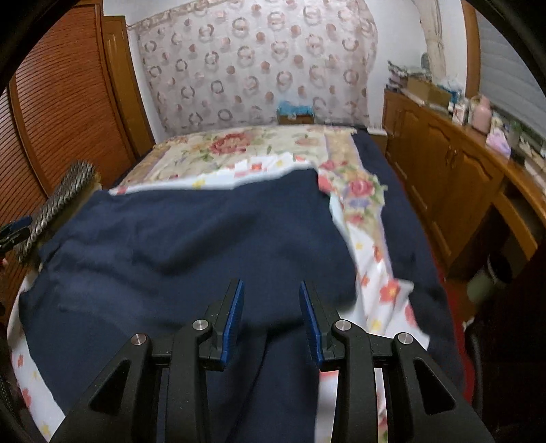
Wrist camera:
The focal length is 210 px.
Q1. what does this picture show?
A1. a gripper's view of a bed with a dark navy cloth laid over floral bedding, in a room with wooden cabinets and a patterned curtain.

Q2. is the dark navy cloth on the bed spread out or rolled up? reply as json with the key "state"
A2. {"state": "spread out"}

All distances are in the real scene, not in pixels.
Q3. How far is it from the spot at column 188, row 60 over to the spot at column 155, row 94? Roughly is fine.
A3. Roughly 536mm.

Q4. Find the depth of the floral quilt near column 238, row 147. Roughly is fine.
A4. Roughly 1111mm.

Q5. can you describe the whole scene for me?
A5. it's a bedroom with a bed covered in floral bedding, and a big dark navy cloth is laid over much of it. a pale patterned curtain hangs behind the bed, with wooden cabinets on the right and a brown slatted wooden surface on the left. dark gripper fingers reach in from the bottom of the view.

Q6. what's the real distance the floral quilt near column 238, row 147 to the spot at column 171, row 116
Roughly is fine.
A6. Roughly 1406mm.

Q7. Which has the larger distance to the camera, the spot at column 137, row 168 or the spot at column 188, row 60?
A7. The spot at column 188, row 60.

